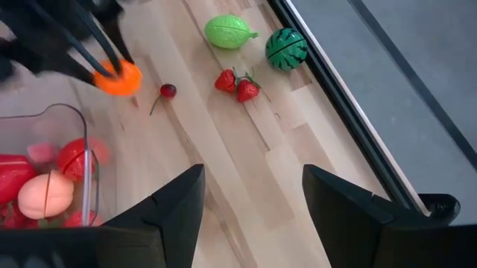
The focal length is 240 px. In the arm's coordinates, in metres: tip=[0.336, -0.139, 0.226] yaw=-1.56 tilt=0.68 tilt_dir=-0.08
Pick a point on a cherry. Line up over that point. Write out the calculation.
Cherry: at (168, 91)
Where the gripper would land: (232, 200)
Error right in the picture ≈ -0.095 m
Error up in the picture ≈ 0.148 m
Picture right, in the arm's axes = (cos(yaw), sin(yaw)) = (cos(-1.56), sin(-1.56)) = (0.011, -1.000)
Picture up, in the arm's axes = (-sin(yaw), cos(yaw)) = (1.000, 0.011)
Move = error right × picture right + error up × picture up = -0.095 × (0.011, -1.000) + 0.148 × (1.000, 0.011) = (0.147, 0.097) m
New position = tip + move = (0.336, -0.139) + (0.147, 0.097) = (0.483, -0.042) m
Distance to move = √(0.147² + 0.097²) = 0.176 m
Lined up already (within 0.02 m)? 0.176 ≥ 0.02, so no
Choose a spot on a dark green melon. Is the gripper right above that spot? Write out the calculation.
Dark green melon: at (287, 48)
Where the gripper would land: (232, 200)
Error right in the picture ≈ 0.072 m
Error up in the picture ≈ 0.205 m
Picture right, in the arm's axes = (cos(yaw), sin(yaw)) = (cos(-1.56), sin(-1.56)) = (0.011, -1.000)
Picture up, in the arm's axes = (-sin(yaw), cos(yaw)) = (1.000, 0.011)
Move = error right × picture right + error up × picture up = 0.072 × (0.011, -1.000) + 0.205 × (1.000, 0.011) = (0.206, -0.070) m
New position = tip + move = (0.336, -0.139) + (0.206, -0.070) = (0.542, -0.209) m
Distance to move = √(0.206² + (-0.070)²) = 0.218 m
Lined up (within 0.02 m)? 0.218 ≥ 0.02, so no
